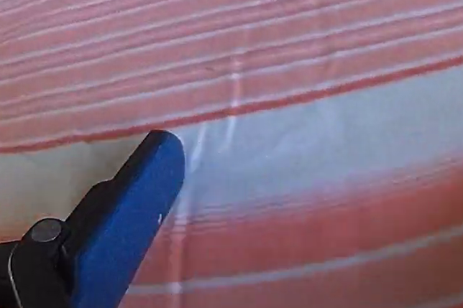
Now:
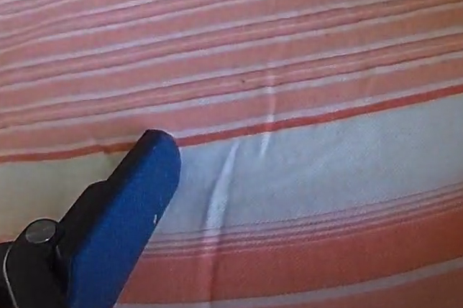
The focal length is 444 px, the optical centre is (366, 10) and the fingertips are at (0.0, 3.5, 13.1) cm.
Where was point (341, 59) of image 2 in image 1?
[305, 44]
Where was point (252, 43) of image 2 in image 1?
[219, 31]
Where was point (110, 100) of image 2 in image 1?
[88, 92]
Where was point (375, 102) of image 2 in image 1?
[336, 85]
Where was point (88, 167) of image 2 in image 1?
[70, 156]
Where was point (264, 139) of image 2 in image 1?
[230, 123]
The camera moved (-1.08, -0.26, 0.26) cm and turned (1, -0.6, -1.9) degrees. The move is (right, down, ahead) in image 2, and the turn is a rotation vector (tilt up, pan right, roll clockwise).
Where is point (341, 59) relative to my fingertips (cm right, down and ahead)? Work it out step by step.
Same point in image 1: (305, 44)
Lens distortion: small
With the camera's turn undone = (305, 44) rotated by (-1, 0.6, 1.9) degrees = (308, 50)
Shift in x = 308 - 341 = -33 px
Pixels from centre = 308 - 366 = -58 px
Depth = (focal length * move right - pixels from centre * move ahead) / shift = (444 * (-1.08) - (-58) * 0.26) / (-33) = (-479.52 - (-15.08)) / (-33) = -464.44 / (-33) = 14.1 cm
Right of the camera = (x - centre x) * depth / focal length = (341 - 366) * 14.1 / 444 = -0.8 cm
Down from the camera = (y - centre y) * depth / focal length = (59 - 10) * 14.1 / 444 = 1.6 cm
From the fingertips = (right, down, depth) - fingertips = (-0.8, 1.6, 14.1) - (0.0, 3.5, 13.1) = (-0.8, -1.9, 1.0) cm
Would the fingertips close on that exact spot? no
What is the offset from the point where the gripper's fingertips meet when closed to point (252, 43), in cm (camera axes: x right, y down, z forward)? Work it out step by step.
Same point in image 1: (219, 31)
Lens distortion: too large to triangulate
Depth by eye ≈ 13.9 cm
Right of the camera = (x - centre x) * depth / focal length = (252 - 366) * 13.9 / 444 = -3.6 cm
Down from the camera = (y - centre y) * depth / focal length = (43 - 10) * 13.9 / 444 = 1.0 cm
From the fingertips = (right, down, depth) - fingertips = (-3.6, 1.0, 13.9) - (0.0, 3.5, 13.1) = (-3.6, -2.5, 0.8) cm
Would the fingertips close on that exact spot? no
